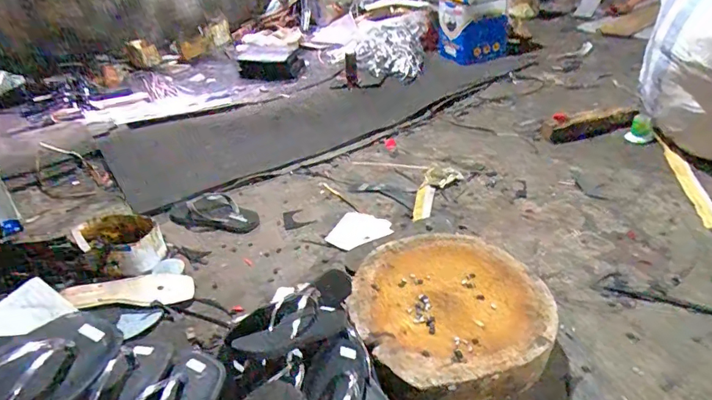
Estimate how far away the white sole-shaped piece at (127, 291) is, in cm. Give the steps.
Edges: (60, 295), (195, 285)
True span ≈ 28.4 cm
Span in pixels = √((195 − 60)² + (295 − 285)²) = 135 px
Focal length ≈ 470 px
Depth = focal length × true span / span in pixels = 470 × 28.4 / 135 = 98.9 cm
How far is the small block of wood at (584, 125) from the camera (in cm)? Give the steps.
Edges: (541, 132), (638, 112)
True span ≈ 35.6 cm
Span in pixels = √((638 − 541)² + (132 − 112)²) = 99 px
Depth = focal length × true span / span in pixels = 470 × 35.6 / 99 = 169.0 cm
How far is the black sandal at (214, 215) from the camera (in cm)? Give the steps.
Edges: (168, 211), (259, 223)
True span ≈ 25.1 cm
Span in pixels = √((259 − 168)² + (223 − 211)²) = 92 px
Depth = focal length × true span / span in pixels = 470 × 25.1 / 92 = 128.2 cm
